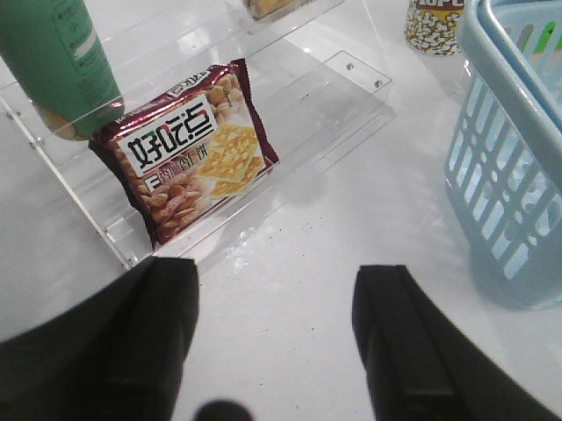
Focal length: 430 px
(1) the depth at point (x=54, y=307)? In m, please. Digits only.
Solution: 0.378
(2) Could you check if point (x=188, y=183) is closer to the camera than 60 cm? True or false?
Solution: true
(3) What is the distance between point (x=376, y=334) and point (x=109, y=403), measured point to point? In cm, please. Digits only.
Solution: 5.3
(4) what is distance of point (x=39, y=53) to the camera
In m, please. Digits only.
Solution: 0.288
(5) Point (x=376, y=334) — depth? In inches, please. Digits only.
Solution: 3.6
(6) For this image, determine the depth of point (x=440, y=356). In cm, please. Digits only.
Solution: 8.0
